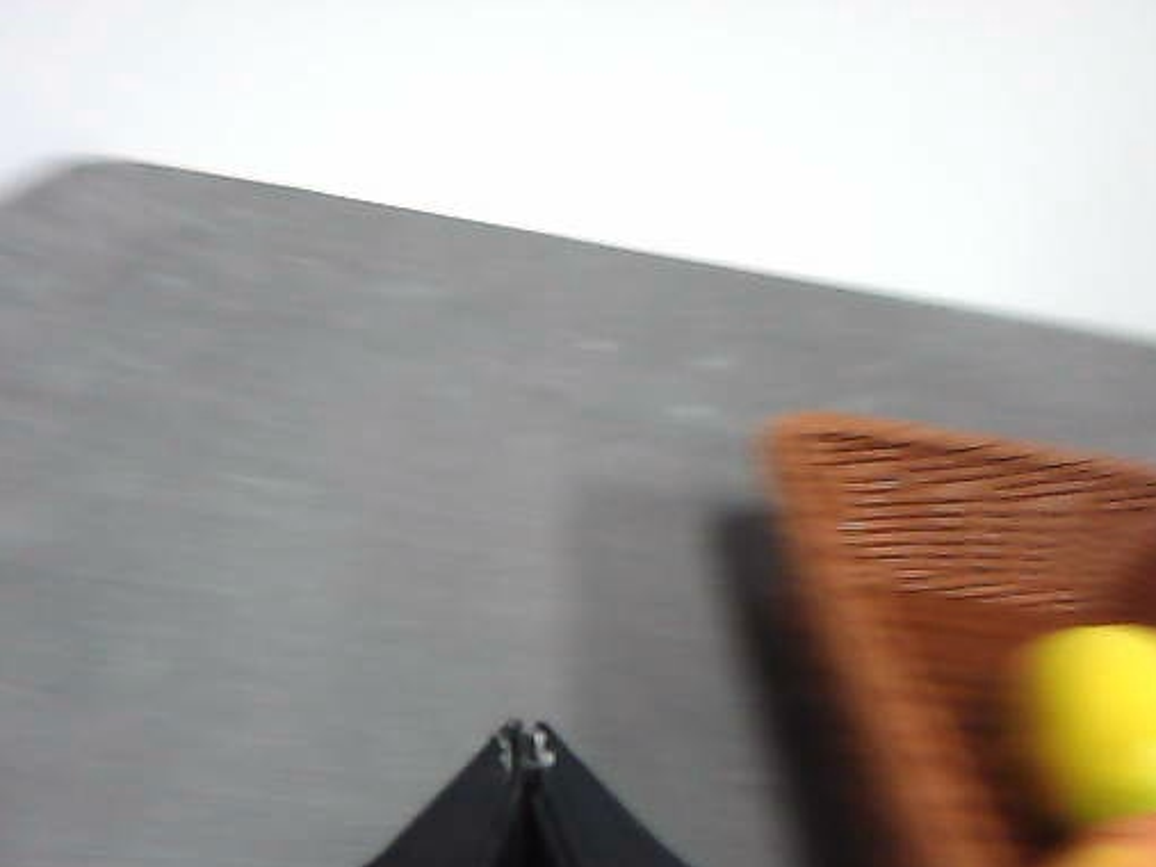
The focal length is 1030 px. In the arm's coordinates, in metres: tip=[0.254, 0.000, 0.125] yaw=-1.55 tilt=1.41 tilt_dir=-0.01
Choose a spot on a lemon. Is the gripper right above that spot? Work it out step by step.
Lemon: pixel (1125, 722)
Going straight down, the gripper lands: below the picture
Error right in the picture ≈ 0.168 m
Error up in the picture ≈ 0.109 m
Picture right, in the arm's axes = (cos(yaw), sin(yaw)) = (cos(-1.55), sin(-1.55)) = (0.021, -1.000)
Picture up, in the arm's axes = (-sin(yaw), cos(yaw)) = (1.000, 0.021)
Move = error right · picture right + error up · picture up = 0.168 · (0.021, -1.000) + 0.109 · (1.000, 0.021) = (0.113, -0.166) m
Goal = tip + move = (0.254, 0.000) + (0.113, -0.166) = (0.367, -0.166) m
Distance to move = √(0.113² + (-0.166)²) = 0.201 m
Lined up (within 0.02 m)? 0.201 ≥ 0.02, so no
